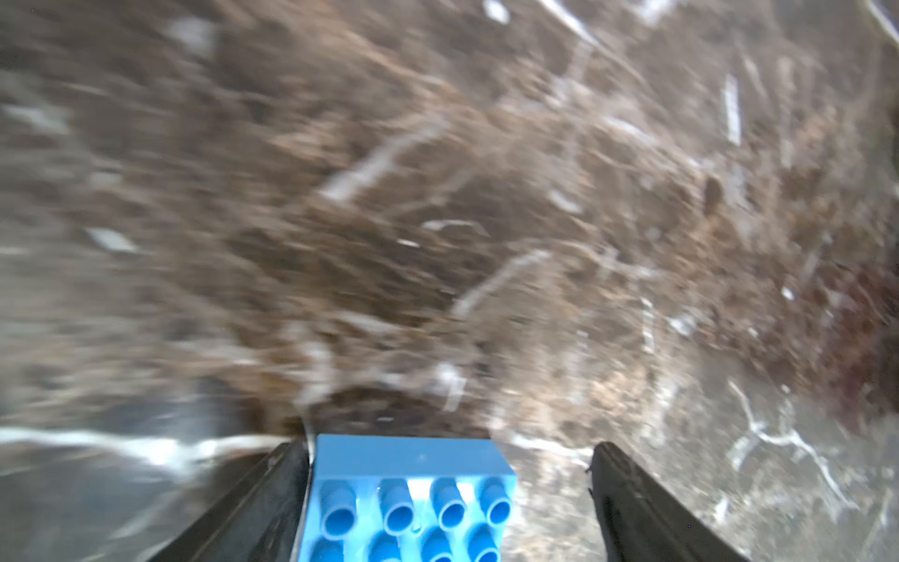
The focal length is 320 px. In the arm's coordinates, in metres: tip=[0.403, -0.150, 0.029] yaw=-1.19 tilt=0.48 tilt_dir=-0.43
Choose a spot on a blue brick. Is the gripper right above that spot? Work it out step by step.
Blue brick: at (408, 496)
Spot straight below the gripper: (433, 435)
Error right in the image ≈ -0.013 m
Error up in the image ≈ -0.005 m
Image right, in the arm's axes = (cos(yaw), sin(yaw)) = (cos(-1.19), sin(-1.19)) = (0.372, -0.928)
Image up, in the arm's axes = (-sin(yaw), cos(yaw)) = (0.928, 0.372)
Move = error right * image right + error up * image up = -0.013 * (0.372, -0.928) + (-0.005) * (0.928, 0.372) = (-0.009, 0.010) m
Goal = tip + move = (0.403, -0.150) + (-0.009, 0.010) = (0.394, -0.140) m
Length of the move = sqrt((-0.009)^2 + 0.010^2) = 0.013 m
Lined up (within 0.02 m)? 0.013 < 0.02, so yes
